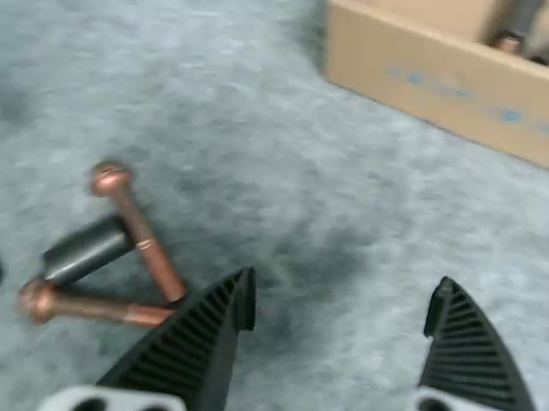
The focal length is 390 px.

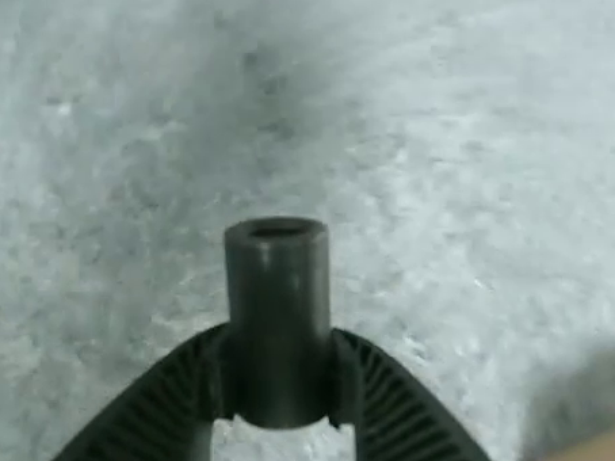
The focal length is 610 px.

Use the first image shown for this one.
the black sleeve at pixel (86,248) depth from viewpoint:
6.5 inches
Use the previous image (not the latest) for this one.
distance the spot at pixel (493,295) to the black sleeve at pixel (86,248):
6.8 inches
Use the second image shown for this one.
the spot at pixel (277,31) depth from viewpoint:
11.0 inches
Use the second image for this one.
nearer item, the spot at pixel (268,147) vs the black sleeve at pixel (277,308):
the black sleeve at pixel (277,308)
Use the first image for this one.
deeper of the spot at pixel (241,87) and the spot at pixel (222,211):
the spot at pixel (241,87)
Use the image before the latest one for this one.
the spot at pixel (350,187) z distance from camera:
7.3 inches
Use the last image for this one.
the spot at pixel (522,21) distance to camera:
12.7 inches
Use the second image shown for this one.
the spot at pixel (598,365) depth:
11.2 inches
